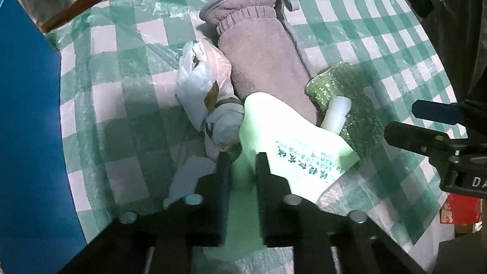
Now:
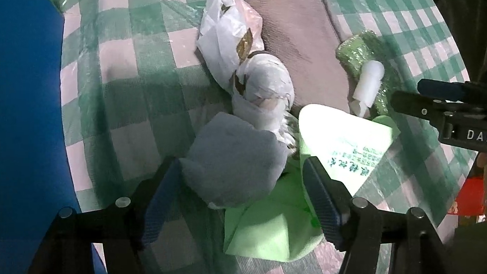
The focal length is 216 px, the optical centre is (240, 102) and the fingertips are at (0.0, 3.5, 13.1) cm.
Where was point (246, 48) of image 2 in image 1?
[213, 100]
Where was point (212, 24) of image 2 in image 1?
[186, 75]
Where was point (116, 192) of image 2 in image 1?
[111, 214]
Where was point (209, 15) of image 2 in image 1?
[183, 66]
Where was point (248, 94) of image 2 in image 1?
[214, 139]
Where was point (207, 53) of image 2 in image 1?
[183, 100]
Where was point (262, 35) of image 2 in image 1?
[231, 80]
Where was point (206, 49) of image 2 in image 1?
[181, 97]
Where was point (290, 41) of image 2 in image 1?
[256, 87]
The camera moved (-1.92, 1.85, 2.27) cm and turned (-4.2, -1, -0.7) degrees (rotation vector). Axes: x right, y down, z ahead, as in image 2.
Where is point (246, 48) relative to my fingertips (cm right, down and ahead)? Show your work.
In image 1: (213, 100)
Lens distortion: small
Corrected for the turn = (213, 100) rotated by (4.2, 1, 0.7) degrees = (217, 84)
Shift in y = 84 - 48 = 36 px
Pixels from centre = 84 - 102 = -18 px
Depth = (focal length * move down - pixels from centre * move ahead) / shift = (216 * 1.85 - (-18) * 2.27) / 36 = (399.6 - (-40.86)) / 36 = 440.46 / 36 = 12.2 cm
Right of the camera = (x - centre x) * depth / focal length = (246 - 240) * 12.2 / 216 = 0.3 cm
Down from the camera = (y - centre y) * depth / focal length = (48 - 102) * 12.2 / 216 = -3.0 cm
Offset = (right, down, depth) - fingertips = (0.3, -3.0, 12.2) - (0.0, 3.5, 13.1) = (0.3, -6.5, -0.9) cm
Is that point where the fingertips would close? no
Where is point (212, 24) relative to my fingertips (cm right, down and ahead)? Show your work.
In image 1: (186, 75)
Lens distortion: too large to triangulate
Estimated depth ~ 12.1 cm
Right of the camera ~ -1.7 cm
Down from the camera ~ -4.6 cm
Offset = (right, down, depth) - fingertips = (-1.7, -4.6, 12.1) - (0.0, 3.5, 13.1) = (-1.7, -8.1, -1.0) cm
Is that point where the fingertips would close? no
